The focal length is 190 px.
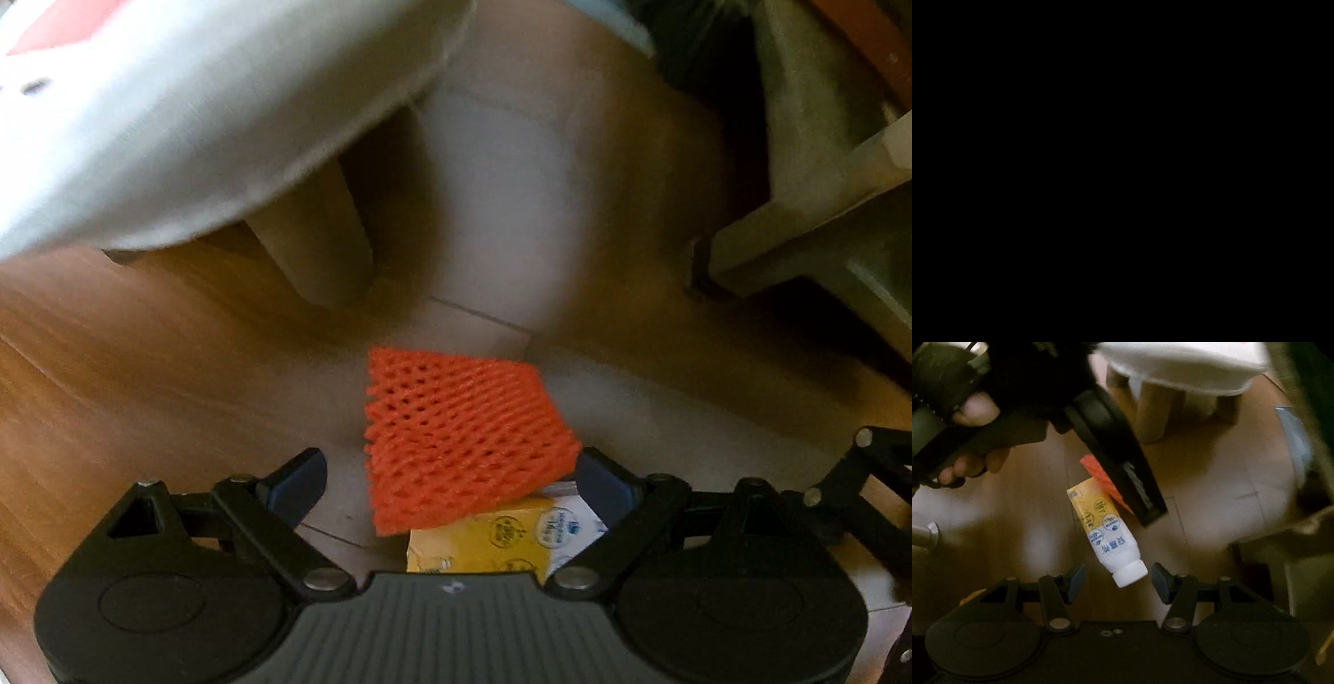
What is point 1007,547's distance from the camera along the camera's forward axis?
255 millimetres

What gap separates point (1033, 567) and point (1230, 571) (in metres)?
0.264

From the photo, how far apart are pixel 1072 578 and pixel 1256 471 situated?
31.3 centimetres

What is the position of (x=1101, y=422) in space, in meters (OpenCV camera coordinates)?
(-0.008, -0.044, 0.080)

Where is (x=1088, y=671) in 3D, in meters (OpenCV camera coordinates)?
(-0.007, 0.037, 0.037)

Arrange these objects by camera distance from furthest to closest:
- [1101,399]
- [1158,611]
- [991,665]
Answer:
[1158,611] → [1101,399] → [991,665]

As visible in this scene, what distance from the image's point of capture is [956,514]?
0.279m

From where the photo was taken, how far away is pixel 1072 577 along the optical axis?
10.7 cm

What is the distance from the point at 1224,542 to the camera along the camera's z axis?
23.3cm

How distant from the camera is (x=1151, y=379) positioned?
189mm

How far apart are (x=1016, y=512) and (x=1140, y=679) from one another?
284mm

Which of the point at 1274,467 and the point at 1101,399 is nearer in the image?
the point at 1101,399

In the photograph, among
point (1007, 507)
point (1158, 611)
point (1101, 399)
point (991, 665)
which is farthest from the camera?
point (1007, 507)

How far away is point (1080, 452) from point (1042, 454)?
65 millimetres

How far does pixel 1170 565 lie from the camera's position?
0.767ft

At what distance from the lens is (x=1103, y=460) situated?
0.093 m

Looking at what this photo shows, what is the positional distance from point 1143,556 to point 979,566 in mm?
254

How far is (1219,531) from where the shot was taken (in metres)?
0.237

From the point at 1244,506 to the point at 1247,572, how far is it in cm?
9.5

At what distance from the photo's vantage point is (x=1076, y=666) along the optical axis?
1.52 inches

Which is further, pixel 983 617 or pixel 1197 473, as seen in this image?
pixel 1197 473

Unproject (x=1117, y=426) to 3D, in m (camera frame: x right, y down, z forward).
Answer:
(0.000, -0.042, 0.081)

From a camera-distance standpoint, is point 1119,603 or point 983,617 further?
point 1119,603
